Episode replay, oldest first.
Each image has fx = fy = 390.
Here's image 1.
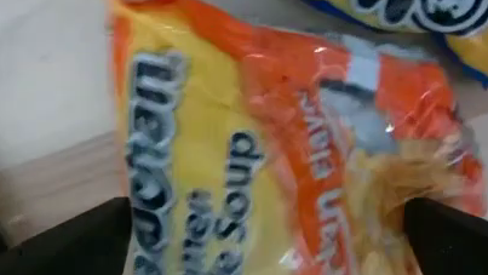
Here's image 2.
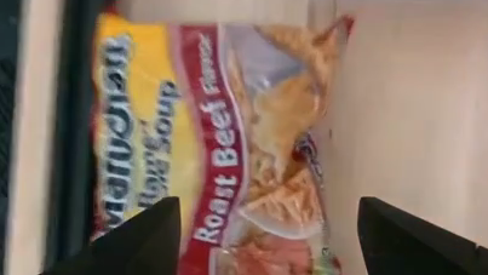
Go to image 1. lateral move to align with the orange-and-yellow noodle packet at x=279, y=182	1 mm to the right.
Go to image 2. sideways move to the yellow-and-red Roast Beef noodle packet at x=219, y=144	16 mm to the left.
